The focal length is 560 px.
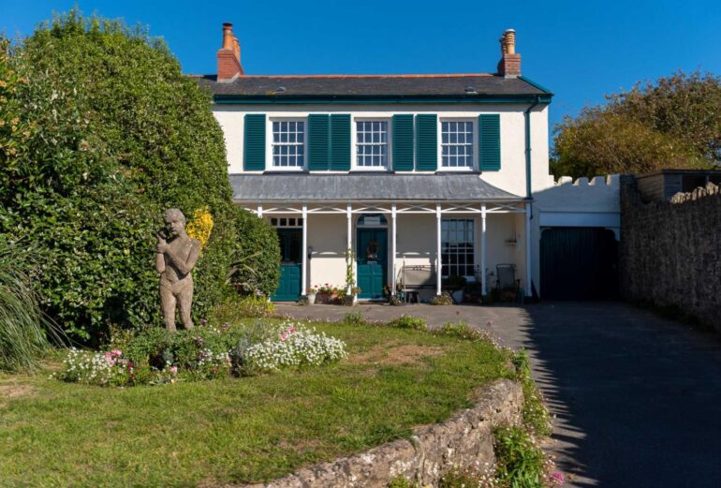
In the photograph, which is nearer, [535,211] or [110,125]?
[110,125]

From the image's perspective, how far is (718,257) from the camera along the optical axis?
10461 mm

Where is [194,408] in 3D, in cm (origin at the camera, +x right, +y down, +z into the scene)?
(-139, 138, 468)

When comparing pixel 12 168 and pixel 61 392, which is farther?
pixel 12 168

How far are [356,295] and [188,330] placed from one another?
9790 millimetres

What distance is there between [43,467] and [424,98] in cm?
1527

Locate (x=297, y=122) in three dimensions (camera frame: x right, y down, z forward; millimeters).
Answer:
(-1975, -3804, 17438)

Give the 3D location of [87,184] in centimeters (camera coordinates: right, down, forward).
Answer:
(-352, -77, 720)

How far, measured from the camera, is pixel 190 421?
14.3 ft

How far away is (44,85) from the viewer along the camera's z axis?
7359mm

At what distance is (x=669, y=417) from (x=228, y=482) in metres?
5.00

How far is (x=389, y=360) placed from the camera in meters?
6.87

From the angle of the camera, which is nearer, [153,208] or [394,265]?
[153,208]

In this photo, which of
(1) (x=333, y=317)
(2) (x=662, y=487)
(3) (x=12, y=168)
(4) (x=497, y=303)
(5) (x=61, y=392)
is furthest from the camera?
(4) (x=497, y=303)

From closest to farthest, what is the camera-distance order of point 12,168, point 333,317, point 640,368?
point 12,168 < point 640,368 < point 333,317

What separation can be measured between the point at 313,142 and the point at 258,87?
2933mm

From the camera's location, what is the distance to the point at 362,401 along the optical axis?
4941 millimetres

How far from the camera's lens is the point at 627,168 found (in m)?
22.3

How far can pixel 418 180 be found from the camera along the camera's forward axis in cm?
1695

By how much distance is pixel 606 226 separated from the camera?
54.5 feet

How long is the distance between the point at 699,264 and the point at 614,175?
5930 millimetres

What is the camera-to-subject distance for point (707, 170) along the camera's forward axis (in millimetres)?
14430

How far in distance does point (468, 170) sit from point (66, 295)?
12785 mm
